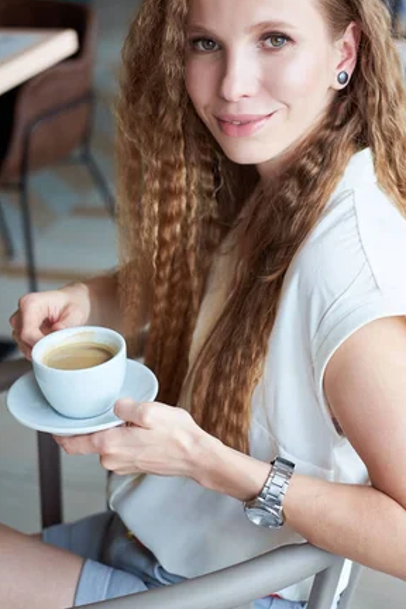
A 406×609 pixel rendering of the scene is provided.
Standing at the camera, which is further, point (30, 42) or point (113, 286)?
point (30, 42)

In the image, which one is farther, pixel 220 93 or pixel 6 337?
pixel 6 337

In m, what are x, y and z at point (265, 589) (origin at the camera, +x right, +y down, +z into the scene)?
(0.05, 0.23, 0.82)

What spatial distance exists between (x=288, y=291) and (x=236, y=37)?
26 cm

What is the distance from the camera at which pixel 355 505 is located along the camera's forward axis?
885mm

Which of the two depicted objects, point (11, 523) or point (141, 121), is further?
point (11, 523)

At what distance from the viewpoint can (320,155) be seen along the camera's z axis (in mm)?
1047

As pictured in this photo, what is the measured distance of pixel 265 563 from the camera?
831 mm

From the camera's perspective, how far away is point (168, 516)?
1.12 metres

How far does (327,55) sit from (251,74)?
0.30 feet

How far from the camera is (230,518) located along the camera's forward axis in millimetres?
1066

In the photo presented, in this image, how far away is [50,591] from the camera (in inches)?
41.4

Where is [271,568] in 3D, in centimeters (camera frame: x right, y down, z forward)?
(6, 22, 83)

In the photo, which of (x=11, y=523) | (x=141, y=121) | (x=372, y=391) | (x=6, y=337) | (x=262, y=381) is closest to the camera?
(x=372, y=391)

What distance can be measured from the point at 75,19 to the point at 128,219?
1645 mm

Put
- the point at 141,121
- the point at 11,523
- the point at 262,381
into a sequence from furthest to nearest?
the point at 11,523, the point at 141,121, the point at 262,381

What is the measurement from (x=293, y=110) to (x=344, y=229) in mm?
154

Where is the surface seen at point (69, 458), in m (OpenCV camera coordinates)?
(-0.30, 0.35, 2.26)

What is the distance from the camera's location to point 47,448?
127 cm

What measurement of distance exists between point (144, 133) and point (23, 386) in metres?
0.37

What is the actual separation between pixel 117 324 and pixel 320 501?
517mm

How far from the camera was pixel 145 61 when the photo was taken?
118 centimetres

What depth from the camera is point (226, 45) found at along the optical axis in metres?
1.01
